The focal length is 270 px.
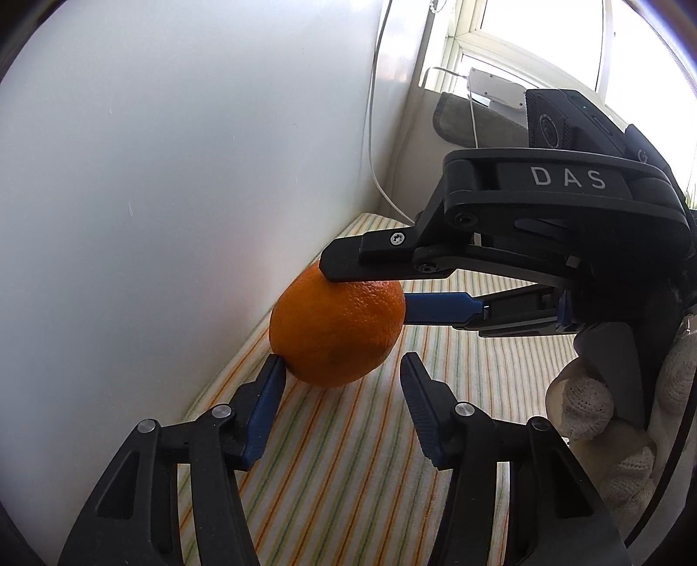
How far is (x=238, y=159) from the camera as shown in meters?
0.098

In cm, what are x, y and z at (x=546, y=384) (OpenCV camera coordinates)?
(16.5, 7.7, 16.3)

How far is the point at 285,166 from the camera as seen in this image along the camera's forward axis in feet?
0.444

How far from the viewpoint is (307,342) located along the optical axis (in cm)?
10.6

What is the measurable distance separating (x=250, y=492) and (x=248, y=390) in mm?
55

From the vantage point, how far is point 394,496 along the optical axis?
0.097 metres

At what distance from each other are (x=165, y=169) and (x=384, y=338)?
105mm

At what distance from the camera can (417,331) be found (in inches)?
7.33

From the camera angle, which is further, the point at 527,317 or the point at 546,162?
the point at 527,317

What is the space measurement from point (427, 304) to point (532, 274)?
0.064 meters

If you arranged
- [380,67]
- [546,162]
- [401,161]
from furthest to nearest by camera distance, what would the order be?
[401,161] → [380,67] → [546,162]

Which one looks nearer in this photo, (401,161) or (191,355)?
(191,355)

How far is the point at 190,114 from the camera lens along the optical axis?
0.064m

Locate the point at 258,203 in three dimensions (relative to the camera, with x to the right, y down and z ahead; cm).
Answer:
(-4.3, -4.3, 12.6)

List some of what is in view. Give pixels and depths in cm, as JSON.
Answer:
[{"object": "white panel", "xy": [174, 195], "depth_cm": 7.5}, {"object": "striped cloth", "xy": [348, 457], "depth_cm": 11.1}, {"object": "orange", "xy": [337, 324], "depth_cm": 10.4}]

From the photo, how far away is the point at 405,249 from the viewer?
9.0 cm

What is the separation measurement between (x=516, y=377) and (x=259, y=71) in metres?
0.243

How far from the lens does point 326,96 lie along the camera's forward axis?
0.453ft
